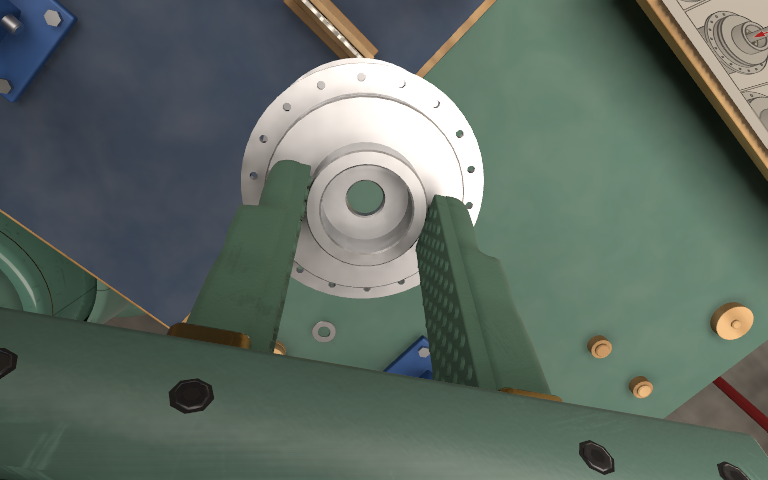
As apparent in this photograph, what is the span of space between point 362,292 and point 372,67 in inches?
3.01

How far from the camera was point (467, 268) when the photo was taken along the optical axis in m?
0.12

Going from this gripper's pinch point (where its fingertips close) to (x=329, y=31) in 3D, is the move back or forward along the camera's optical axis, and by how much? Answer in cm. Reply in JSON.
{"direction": "forward", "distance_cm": 19.8}

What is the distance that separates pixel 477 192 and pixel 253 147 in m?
0.07

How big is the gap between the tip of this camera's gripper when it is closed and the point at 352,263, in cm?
1.7

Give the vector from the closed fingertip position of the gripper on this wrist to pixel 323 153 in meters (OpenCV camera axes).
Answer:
(-0.013, -0.017, 0.001)

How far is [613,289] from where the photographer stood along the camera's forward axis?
46.8 centimetres

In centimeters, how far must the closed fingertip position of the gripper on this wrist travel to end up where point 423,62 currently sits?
26.6

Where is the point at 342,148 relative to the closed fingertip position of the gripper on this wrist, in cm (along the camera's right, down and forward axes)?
(-0.7, -1.7, -0.2)

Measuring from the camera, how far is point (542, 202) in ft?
1.42

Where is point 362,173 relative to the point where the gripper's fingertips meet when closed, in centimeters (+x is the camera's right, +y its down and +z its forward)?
(-0.1, -1.1, 0.4)

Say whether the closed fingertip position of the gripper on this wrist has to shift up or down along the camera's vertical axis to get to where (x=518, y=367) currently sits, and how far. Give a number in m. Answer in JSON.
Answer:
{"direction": "down", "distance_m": 0.033}

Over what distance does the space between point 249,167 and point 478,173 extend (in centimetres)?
7.5

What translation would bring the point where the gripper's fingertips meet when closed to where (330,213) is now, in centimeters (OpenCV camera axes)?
(-1.2, 0.1, 0.8)

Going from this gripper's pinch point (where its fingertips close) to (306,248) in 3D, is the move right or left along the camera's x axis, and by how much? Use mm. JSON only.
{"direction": "left", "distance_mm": 20}

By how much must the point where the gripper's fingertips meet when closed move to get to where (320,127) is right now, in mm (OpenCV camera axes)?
(-13, -24, -2)

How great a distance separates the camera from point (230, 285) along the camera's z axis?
92 millimetres

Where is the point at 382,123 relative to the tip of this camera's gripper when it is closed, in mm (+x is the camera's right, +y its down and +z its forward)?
(5, -25, -1)

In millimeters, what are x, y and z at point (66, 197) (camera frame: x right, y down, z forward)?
(-251, -34, 401)

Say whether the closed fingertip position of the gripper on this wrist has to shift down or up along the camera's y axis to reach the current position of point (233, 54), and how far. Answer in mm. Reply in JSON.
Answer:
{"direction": "up", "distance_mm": 127}
